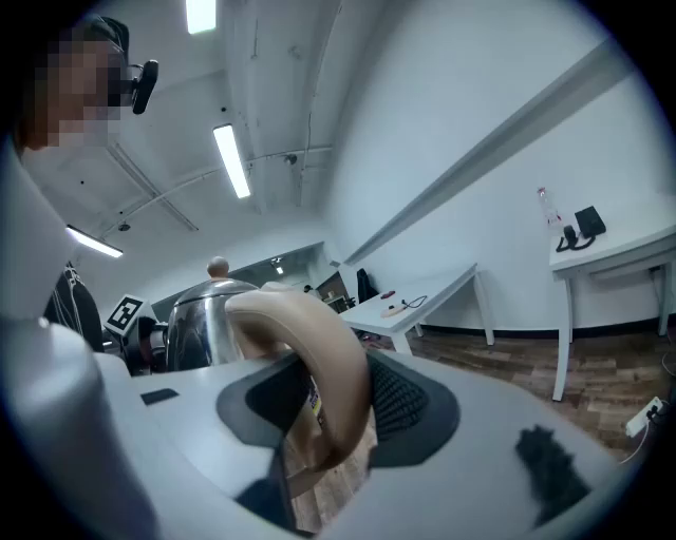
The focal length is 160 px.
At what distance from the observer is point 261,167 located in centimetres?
219.4

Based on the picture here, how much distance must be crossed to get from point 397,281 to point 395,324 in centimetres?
168.8

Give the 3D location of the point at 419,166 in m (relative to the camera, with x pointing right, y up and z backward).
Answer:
(0.697, 0.907, -1.172)

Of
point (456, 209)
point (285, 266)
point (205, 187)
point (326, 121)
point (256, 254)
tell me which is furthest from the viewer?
point (285, 266)

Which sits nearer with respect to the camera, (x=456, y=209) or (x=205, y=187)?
(x=456, y=209)

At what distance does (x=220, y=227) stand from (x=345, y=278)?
10.502ft

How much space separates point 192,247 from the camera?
9.307 ft

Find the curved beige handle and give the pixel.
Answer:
[318,339]

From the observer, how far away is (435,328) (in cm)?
183.2

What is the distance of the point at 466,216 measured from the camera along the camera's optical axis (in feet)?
3.602

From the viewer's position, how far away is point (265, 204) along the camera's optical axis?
3.235 metres

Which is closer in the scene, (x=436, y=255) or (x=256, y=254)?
(x=436, y=255)

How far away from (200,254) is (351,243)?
330.1 centimetres

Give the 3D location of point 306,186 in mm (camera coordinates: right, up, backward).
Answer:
(-699, 1751, -3095)

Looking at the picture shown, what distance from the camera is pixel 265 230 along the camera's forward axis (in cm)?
338.6

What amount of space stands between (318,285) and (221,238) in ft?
11.475

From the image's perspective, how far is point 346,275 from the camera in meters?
3.715

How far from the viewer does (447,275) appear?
1189 mm
